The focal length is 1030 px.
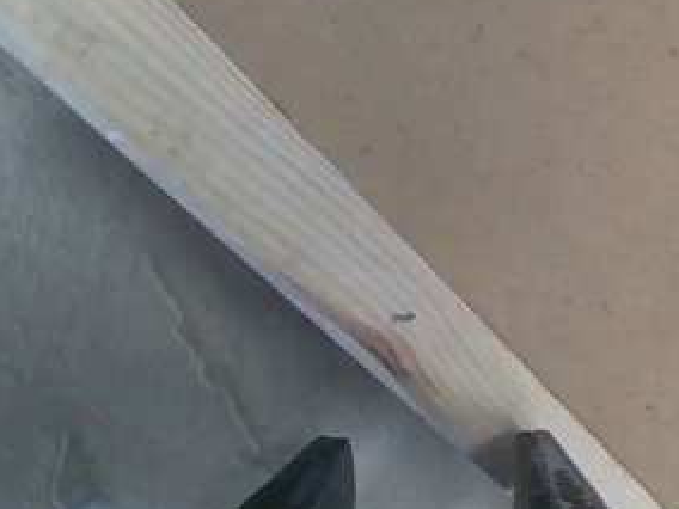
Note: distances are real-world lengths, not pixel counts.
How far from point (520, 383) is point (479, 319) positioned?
0.44 inches

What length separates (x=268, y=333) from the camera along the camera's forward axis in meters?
0.148

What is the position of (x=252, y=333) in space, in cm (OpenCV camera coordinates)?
(-1.2, 1.1, 14.7)

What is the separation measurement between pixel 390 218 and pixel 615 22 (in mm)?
43

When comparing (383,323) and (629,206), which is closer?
(383,323)

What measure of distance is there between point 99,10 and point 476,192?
0.192 ft

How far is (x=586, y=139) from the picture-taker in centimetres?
14.7

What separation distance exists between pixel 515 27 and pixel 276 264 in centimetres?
4.7

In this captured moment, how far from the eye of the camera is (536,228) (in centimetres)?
14.9

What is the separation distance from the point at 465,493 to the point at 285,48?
0.084 meters

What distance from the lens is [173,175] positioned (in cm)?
11.4

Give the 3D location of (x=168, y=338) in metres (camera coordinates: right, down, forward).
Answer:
(-0.022, 0.011, 0.142)

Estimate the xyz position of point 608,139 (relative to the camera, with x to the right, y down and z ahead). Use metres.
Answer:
(0.040, -0.017, 0.149)

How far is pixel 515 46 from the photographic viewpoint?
0.138 m

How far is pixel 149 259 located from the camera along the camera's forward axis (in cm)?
13.7

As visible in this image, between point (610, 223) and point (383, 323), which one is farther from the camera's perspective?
point (610, 223)

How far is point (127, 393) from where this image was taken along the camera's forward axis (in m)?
0.142

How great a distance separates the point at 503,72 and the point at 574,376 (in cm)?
5.2

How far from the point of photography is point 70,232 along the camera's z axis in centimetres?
13.2

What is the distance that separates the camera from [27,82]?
12.5cm
